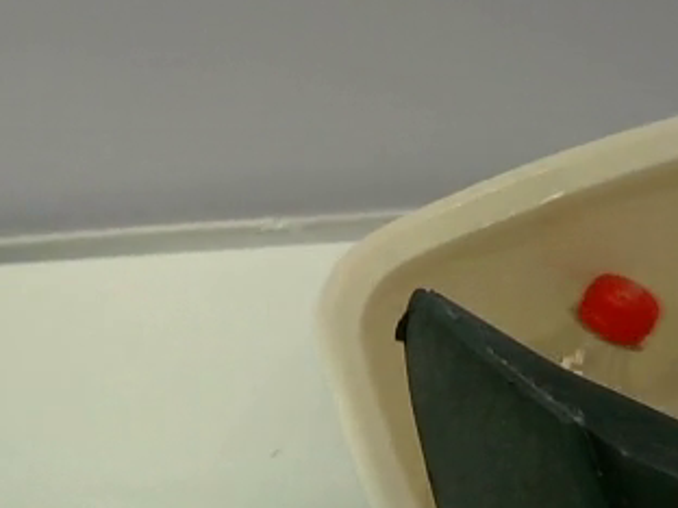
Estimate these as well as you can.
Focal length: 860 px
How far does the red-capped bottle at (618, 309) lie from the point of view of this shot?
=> The depth is 369 mm.
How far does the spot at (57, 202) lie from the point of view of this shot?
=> The depth is 793 mm.
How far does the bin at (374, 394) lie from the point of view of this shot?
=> The depth is 301 mm.
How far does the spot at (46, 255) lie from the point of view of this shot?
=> The depth is 807 mm.
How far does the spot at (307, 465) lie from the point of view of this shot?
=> The depth is 584 mm.
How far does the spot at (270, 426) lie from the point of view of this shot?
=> The depth is 610 mm.
